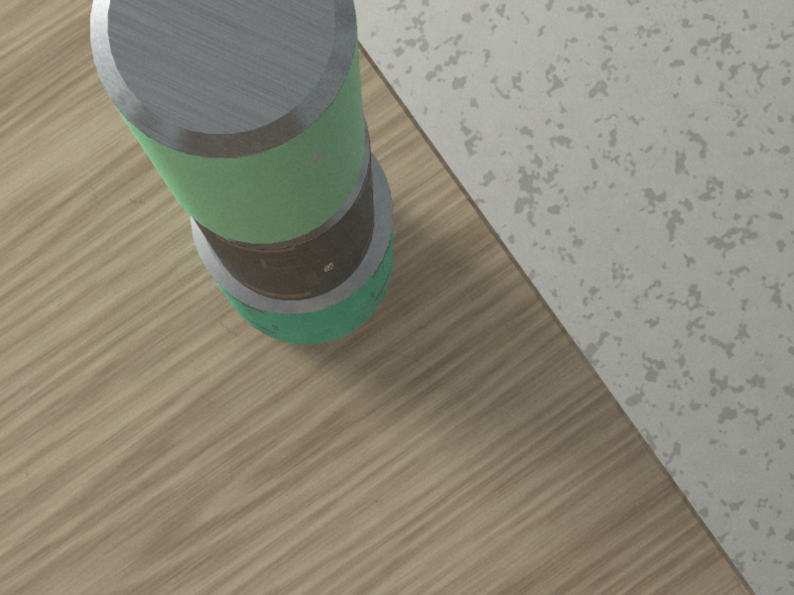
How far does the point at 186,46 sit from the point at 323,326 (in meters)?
0.33

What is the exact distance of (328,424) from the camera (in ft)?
2.61

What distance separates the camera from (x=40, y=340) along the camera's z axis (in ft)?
2.62

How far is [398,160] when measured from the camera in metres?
0.81

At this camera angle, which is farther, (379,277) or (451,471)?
(451,471)

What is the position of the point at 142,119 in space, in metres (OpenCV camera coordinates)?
(-0.050, -0.035, 0.415)

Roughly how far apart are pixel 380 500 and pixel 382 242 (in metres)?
0.14

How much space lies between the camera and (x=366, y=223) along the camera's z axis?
2.040 feet

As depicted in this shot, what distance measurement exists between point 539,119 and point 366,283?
2.663ft

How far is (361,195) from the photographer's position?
56.0cm

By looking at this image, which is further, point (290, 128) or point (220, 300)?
point (220, 300)

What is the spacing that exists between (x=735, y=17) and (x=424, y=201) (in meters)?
0.74

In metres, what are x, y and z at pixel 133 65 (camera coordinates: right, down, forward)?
(-0.052, -0.046, 0.414)

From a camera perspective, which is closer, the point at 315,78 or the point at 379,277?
the point at 315,78

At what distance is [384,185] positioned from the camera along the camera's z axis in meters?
0.69

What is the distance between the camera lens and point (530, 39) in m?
1.49

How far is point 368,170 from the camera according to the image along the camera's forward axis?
21.93 inches

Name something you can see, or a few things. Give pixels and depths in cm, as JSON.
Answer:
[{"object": "can", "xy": [240, 105], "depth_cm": 41.3}]
